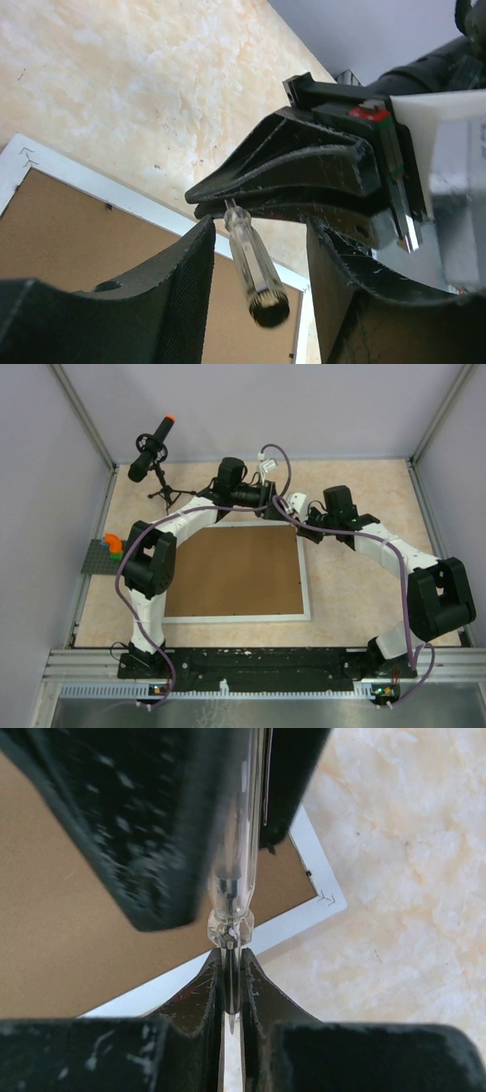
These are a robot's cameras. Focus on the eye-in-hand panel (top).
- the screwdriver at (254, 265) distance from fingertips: 2 centimetres.
